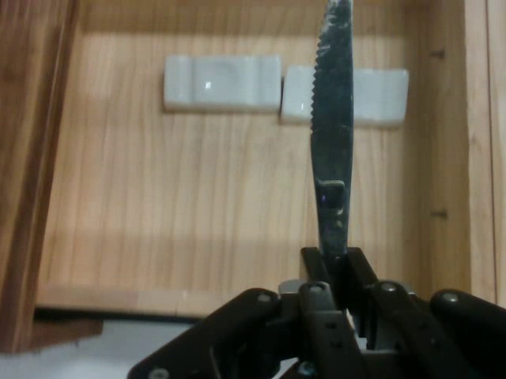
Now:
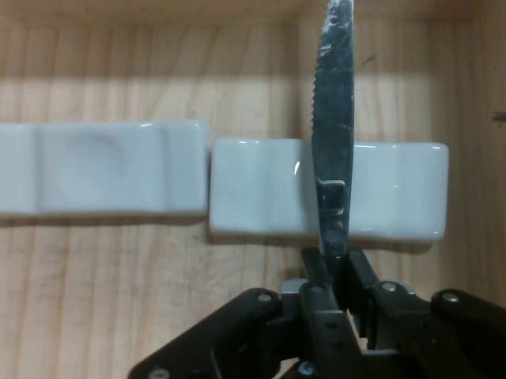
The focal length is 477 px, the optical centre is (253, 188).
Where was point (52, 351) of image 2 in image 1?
[196, 177]
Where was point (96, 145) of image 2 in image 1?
[223, 68]
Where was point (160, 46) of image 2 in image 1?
[254, 17]
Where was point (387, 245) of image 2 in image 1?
[376, 127]
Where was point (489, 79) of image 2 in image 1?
[435, 39]
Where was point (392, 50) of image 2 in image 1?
[385, 23]
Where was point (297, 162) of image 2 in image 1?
hidden
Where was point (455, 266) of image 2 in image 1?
[411, 138]
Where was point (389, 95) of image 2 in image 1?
[382, 48]
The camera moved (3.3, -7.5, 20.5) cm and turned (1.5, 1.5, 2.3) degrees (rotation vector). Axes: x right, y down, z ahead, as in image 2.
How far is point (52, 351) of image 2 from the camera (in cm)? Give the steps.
In image 1: (196, 177)
Lens distortion: small
Without the rotation = (196, 177) rotated by (-1.5, -1.5, -2.3) degrees = (183, 192)
Shift in y = 192 - 351 = -159 px
Pixels from centre = 192 - 188 = 4 px
Depth = (focal length * move down - pixels from centre * move ahead) / shift = (477 * (-7.5) - 4 * 20.5) / (-159) = (-3577.5 - 82) / (-159) = -3659.5 / (-159) = 23.0 cm
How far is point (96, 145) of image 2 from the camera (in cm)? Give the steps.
In image 1: (223, 68)
Lens distortion: small
Without the rotation = (223, 68) rotated by (-1.5, -1.5, -2.3) degrees = (206, 82)
Shift in x = 206 - 96 = 110 px
Pixels from centre = 206 - 253 = -47 px
Depth = (focal length * move right - pixels from centre * move ahead) / shift = (477 * 3.3 - (-47) * 20.5) / 110 = (1574.1 - (-963.5)) / 110 = 2537.6 / 110 = 23.1 cm
